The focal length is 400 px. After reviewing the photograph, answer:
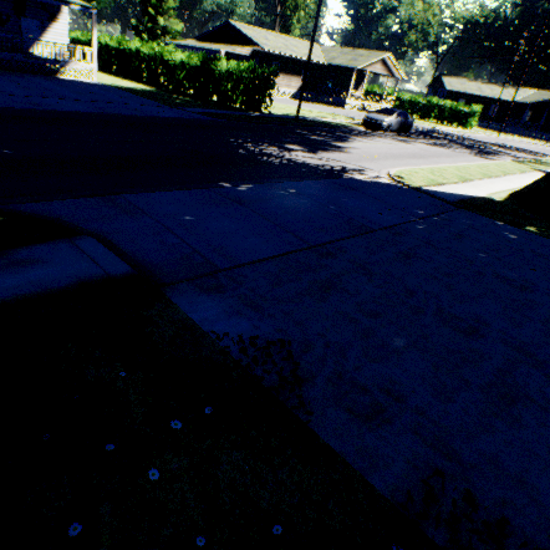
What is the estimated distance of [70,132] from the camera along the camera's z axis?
37.9ft

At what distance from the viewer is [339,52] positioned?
4782cm

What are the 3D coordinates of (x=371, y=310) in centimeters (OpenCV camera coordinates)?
(131, 47, 561)

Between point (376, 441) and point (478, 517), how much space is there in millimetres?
848

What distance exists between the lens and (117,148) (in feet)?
35.6

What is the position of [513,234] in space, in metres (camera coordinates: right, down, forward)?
(6.02, -1.06, 10.42)

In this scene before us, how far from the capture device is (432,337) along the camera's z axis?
5.30 meters

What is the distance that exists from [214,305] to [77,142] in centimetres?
853

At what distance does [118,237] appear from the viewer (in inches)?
234

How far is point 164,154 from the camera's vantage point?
11191 millimetres

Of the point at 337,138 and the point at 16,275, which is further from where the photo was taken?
the point at 337,138

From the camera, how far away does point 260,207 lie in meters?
8.41

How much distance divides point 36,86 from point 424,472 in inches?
926

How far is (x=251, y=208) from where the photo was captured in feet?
27.0

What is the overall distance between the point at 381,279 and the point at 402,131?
27.7 metres

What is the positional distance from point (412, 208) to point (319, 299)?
6.44 metres

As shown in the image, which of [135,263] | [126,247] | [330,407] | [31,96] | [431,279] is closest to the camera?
[330,407]

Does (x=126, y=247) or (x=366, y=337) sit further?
(x=126, y=247)

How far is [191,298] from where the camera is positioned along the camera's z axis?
4.99 metres

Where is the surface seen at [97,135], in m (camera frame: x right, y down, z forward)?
(-5.57, -4.40, 11.91)

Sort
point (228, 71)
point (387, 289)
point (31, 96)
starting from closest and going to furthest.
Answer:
1. point (387, 289)
2. point (31, 96)
3. point (228, 71)

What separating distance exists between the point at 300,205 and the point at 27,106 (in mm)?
11845
